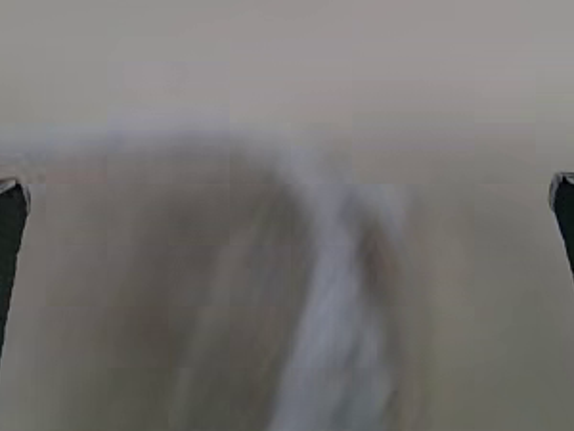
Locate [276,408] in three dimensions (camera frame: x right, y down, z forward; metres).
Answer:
(-0.002, 0.038, 0.154)

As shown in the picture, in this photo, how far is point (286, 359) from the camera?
160 mm

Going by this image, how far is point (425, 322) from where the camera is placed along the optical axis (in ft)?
0.51

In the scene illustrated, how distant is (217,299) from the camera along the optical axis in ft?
0.56

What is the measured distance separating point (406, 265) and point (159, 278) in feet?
0.18

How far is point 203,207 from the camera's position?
187 mm

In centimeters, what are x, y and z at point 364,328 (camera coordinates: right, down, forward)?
(1.5, 2.3, 16.0)

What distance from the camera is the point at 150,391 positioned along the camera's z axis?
160 mm

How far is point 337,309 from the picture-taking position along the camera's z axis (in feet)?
0.54

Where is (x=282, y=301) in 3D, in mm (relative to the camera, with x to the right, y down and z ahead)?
(-1, 18, 168)

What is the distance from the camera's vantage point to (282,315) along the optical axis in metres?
0.17

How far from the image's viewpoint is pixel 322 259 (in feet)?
0.56

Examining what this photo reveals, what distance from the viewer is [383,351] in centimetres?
15.6
